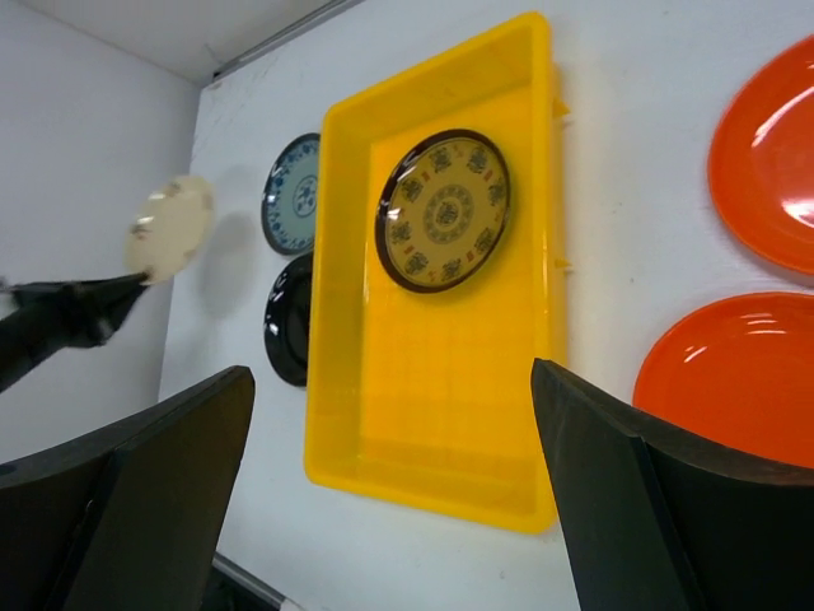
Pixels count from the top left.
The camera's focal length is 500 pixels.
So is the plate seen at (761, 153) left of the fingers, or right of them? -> right
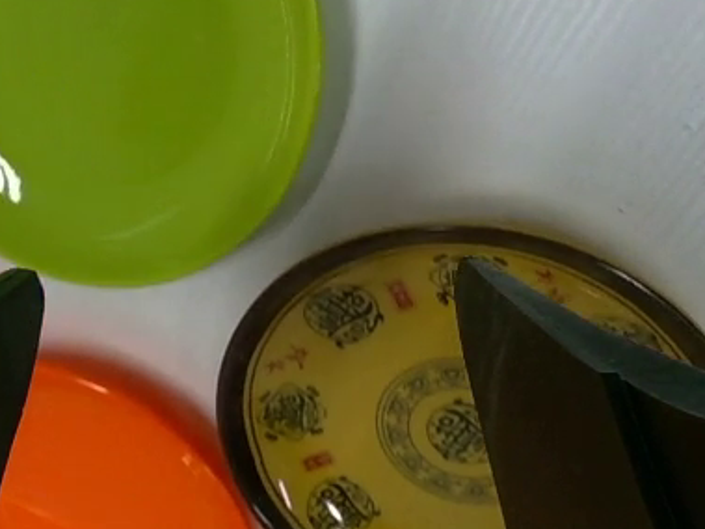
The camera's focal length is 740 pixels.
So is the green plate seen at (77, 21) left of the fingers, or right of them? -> left
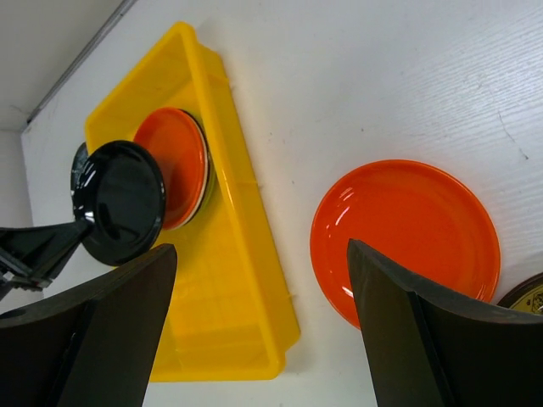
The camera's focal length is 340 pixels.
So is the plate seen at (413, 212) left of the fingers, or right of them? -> right
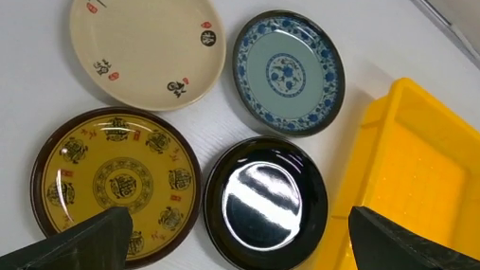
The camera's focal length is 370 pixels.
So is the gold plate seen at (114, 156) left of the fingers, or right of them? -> left
